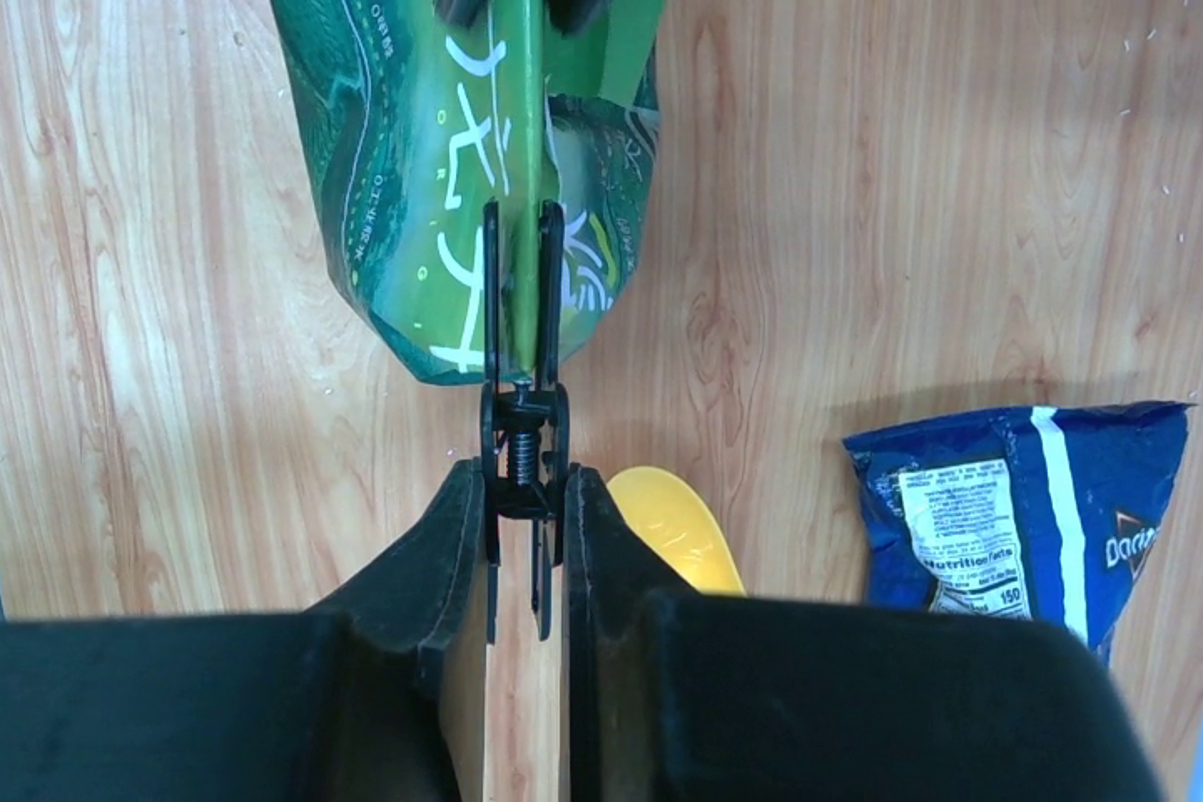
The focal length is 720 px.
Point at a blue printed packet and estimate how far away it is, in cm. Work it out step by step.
Pixel: (1015, 493)
Edge pixels: (870, 541), (1159, 529)
Apparent span = sqrt((1159 - 870)**2 + (541 - 529)**2) = 289 px
True span ~ 14.2 cm
Distance = focal length * true span / apparent span = 720 * 14.2 / 289 = 35.4 cm
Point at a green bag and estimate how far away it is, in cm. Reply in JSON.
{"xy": [458, 117], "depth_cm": 17.5}
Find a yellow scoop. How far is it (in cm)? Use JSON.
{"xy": [664, 510], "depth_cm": 33.2}
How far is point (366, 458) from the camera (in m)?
0.362
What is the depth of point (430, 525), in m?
0.107
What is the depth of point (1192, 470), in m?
0.419
